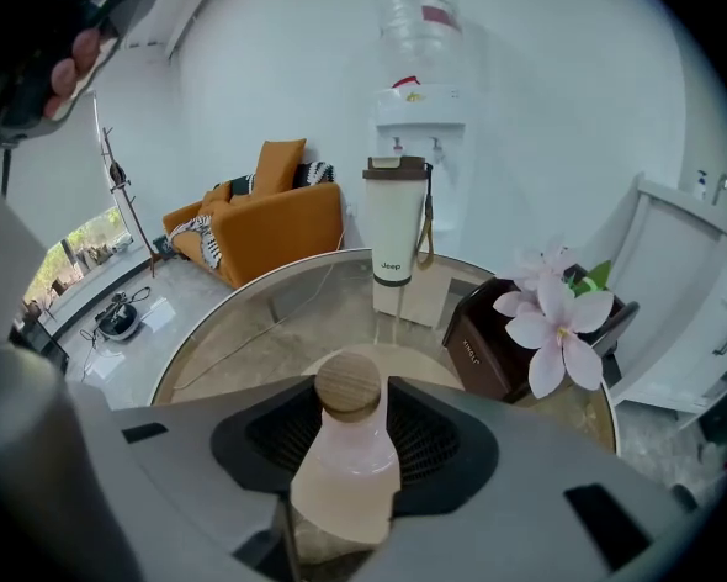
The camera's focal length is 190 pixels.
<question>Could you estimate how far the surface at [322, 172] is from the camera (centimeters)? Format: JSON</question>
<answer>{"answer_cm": 87.6}</answer>
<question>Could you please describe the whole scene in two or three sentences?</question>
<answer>A gripper is positioned around a pale container with a round wooden top, at a round glass table that also holds a white tumbler and a dark brown box with pink flowers. Behind the table are an orange sofa and a white appliance with a large clear bottle on top, set against a pale wall. A coat stand and a window are on the left, and a white cabinet is on the right.</answer>
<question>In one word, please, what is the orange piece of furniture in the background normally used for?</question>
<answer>Sitting</answer>
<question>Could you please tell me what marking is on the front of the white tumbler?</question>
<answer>The word "Jeep"</answer>
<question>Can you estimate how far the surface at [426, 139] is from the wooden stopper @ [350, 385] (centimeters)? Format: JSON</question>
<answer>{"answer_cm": 57.5}</answer>
